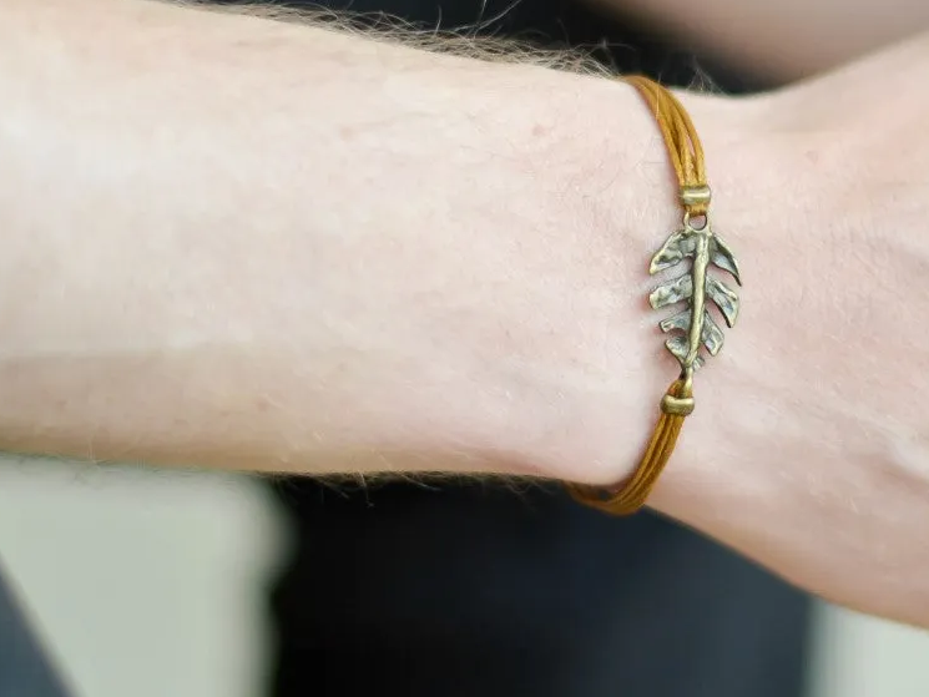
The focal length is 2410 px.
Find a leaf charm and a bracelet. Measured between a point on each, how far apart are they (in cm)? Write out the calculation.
Leaf charm: at (696, 294), depth ≈ 36.8 cm
Bracelet: at (681, 298), depth ≈ 37.1 cm
Gap across the image ≈ 0.2 cm
Depth gap = 37.1 - 36.8 = 0.3 cm
Straight-line distance = √(gap across the image² + depth gap²) = √(0.2² + 0.3²) = 0.4 cm
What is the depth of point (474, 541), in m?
0.479
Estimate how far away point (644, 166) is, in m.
0.375
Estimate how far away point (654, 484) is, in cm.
38.5
